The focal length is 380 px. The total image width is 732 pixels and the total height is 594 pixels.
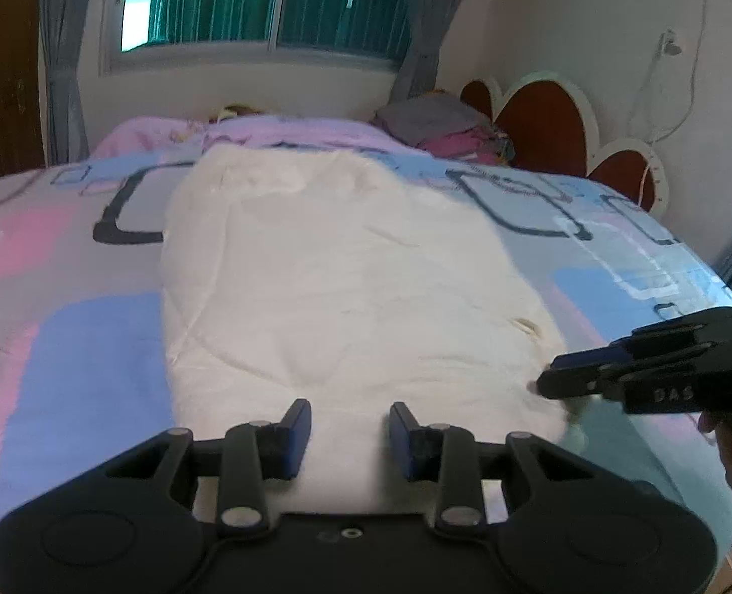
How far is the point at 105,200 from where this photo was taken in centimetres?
38.5

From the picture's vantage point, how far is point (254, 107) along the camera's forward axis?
163.5cm

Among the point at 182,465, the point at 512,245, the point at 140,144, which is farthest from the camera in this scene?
the point at 140,144

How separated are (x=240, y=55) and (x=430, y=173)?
1466 mm

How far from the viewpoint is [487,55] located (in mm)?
1797

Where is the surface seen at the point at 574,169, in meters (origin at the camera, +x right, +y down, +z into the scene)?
(0.939, -0.588, 1.422)

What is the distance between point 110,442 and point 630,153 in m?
1.723

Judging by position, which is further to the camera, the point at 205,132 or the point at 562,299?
the point at 205,132

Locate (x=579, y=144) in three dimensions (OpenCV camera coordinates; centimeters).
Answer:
(95.6, -69.9, 137.2)

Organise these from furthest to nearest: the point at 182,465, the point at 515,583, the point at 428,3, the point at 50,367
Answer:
the point at 428,3 > the point at 50,367 > the point at 182,465 > the point at 515,583

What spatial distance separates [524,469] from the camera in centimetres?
7.3

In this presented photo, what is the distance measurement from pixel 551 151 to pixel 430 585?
1.870 metres

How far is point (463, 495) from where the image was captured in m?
0.064

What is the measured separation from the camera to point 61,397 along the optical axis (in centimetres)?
17.7

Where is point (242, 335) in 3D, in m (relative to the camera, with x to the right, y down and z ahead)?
(-0.056, 0.017, 0.164)

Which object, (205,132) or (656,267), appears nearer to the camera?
(656,267)

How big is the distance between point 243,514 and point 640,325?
1.716 ft

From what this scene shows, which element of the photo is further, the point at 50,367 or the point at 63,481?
the point at 50,367

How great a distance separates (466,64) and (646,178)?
1.325 metres

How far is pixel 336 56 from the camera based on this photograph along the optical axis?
169.0cm

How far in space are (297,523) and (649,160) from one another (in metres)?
1.647

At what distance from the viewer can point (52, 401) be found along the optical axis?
0.565 ft

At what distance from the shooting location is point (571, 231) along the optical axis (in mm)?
617
